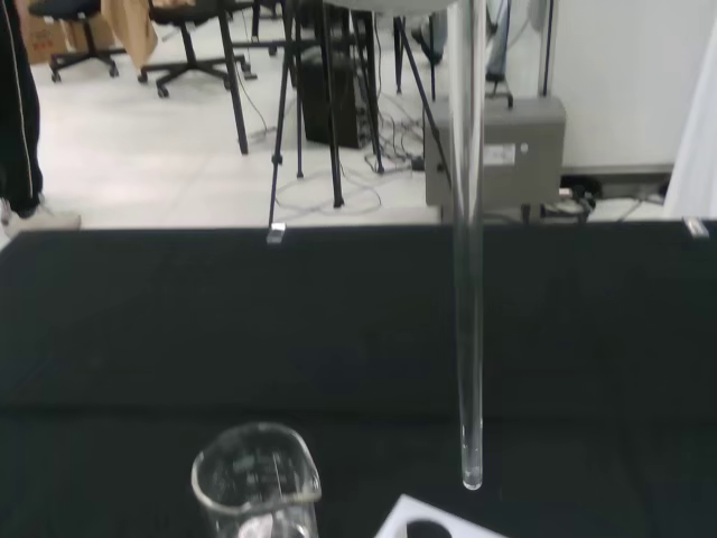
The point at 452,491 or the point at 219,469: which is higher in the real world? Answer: the point at 219,469
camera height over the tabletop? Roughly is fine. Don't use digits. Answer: forty centimetres
